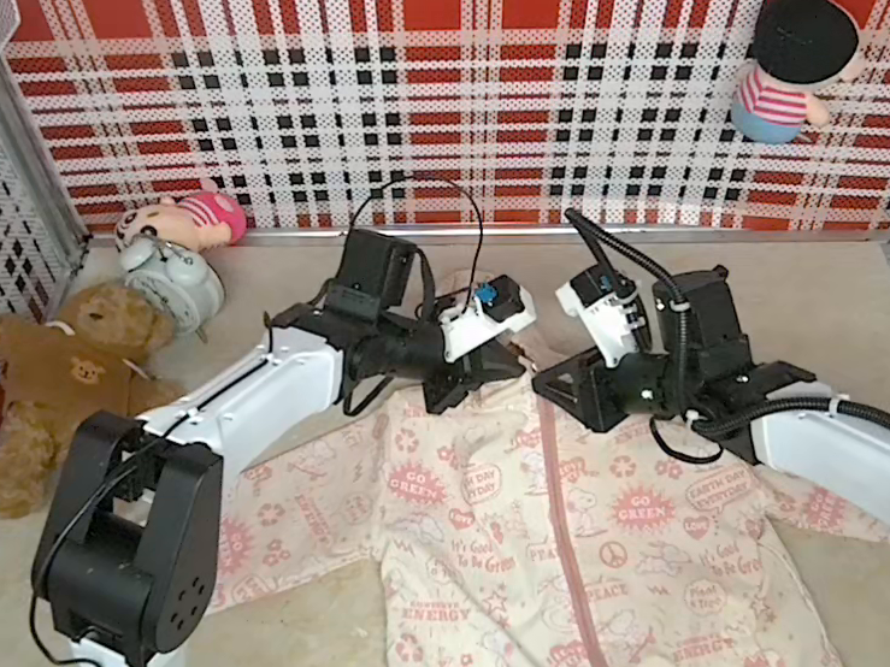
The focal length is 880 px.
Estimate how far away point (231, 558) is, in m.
0.924
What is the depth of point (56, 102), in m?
1.099
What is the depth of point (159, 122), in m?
1.134
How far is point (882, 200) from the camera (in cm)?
123.8
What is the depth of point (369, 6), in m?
1.014
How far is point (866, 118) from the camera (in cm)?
114.1
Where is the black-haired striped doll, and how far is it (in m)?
(802, 40), 0.942 m
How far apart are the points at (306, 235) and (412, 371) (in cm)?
55.1
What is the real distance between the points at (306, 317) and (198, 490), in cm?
23.6
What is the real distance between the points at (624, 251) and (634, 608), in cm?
39.6
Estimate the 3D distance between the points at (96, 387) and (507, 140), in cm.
60.1
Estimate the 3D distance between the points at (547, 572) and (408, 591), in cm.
14.7
